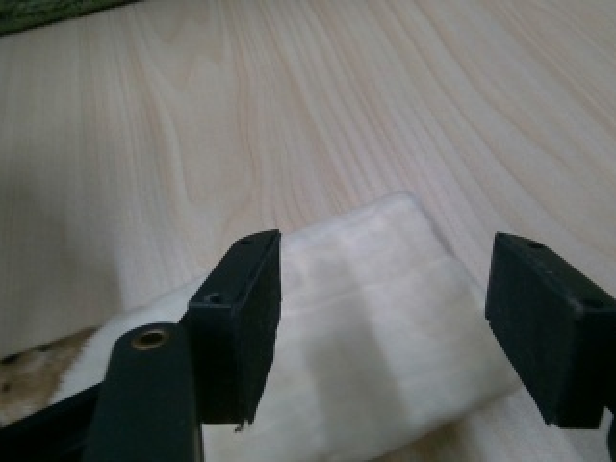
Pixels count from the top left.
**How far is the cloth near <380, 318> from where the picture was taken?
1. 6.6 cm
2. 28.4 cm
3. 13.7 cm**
3

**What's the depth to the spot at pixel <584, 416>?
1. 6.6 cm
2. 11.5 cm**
1

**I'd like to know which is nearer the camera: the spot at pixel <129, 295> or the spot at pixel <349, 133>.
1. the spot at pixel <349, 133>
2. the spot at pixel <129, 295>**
2

